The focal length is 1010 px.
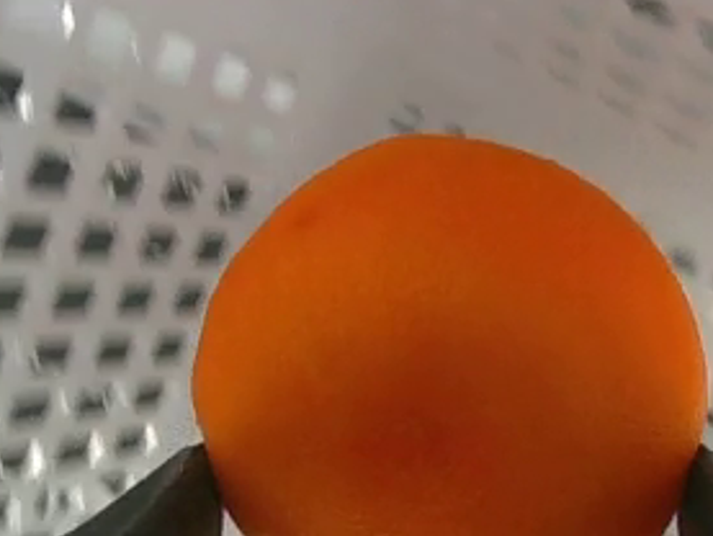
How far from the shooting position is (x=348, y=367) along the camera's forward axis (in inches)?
5.02

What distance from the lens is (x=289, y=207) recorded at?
134 mm

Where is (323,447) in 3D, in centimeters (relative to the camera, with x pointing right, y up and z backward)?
(-0.4, -2.3, -12.9)

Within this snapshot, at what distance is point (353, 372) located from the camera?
12.7 cm

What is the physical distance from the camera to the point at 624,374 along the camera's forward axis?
125 millimetres

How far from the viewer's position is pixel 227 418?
134mm

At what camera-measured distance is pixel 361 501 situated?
0.423ft

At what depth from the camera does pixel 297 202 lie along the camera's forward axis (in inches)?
5.27

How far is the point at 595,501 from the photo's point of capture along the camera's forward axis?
126mm

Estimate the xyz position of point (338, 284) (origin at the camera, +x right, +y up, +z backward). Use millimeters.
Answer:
(-2, -2, -127)

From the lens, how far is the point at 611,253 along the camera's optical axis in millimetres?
127

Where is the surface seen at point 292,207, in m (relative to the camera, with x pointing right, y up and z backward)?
(-0.008, 0.008, -0.134)
